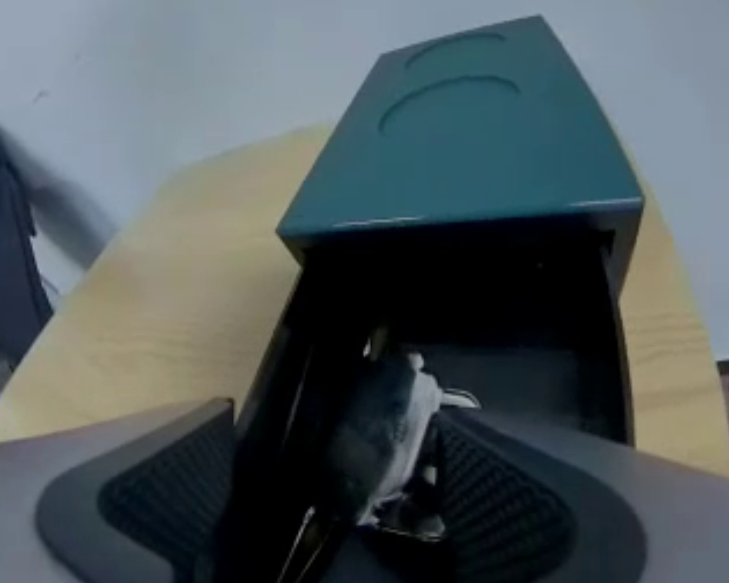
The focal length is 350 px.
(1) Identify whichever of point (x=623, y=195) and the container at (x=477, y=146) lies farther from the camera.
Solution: container at (x=477, y=146)
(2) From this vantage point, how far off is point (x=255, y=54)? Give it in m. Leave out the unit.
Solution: 0.346
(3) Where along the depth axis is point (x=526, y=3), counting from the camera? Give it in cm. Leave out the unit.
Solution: 25.0
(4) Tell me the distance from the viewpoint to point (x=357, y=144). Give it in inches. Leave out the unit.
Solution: 7.3
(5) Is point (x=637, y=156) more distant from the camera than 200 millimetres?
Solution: Yes
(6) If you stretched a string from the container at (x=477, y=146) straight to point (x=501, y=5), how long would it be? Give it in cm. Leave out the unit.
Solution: 24.3
